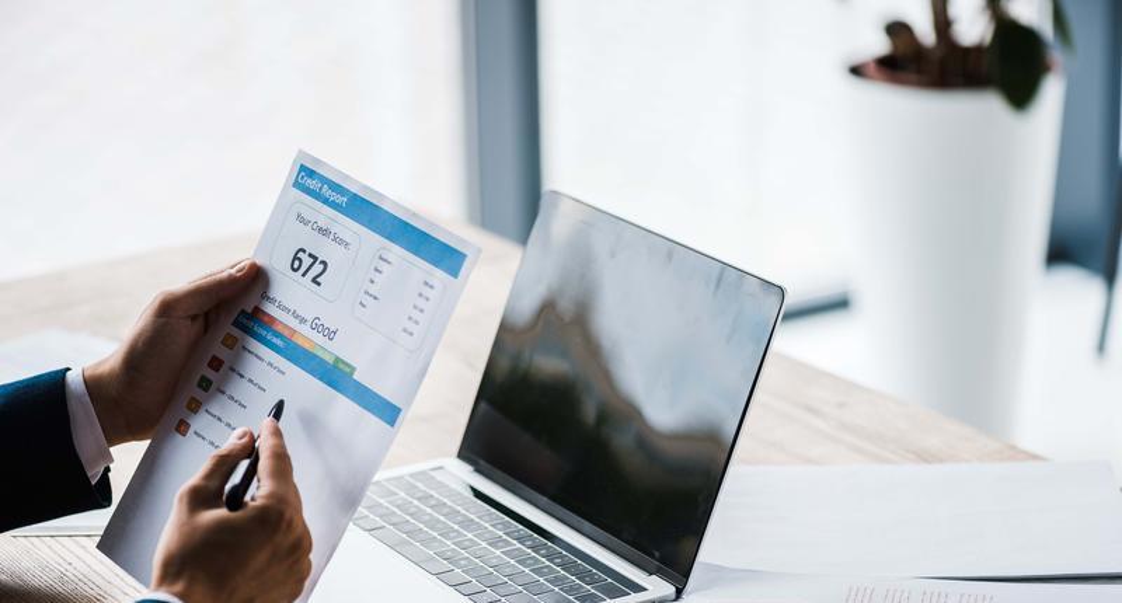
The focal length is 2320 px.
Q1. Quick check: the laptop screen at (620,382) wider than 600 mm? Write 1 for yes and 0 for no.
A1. 0

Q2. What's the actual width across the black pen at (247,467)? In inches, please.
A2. 0.5 in

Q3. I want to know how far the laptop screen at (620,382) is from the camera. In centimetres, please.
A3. 172.0 cm

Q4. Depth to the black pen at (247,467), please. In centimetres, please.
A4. 156.2 cm

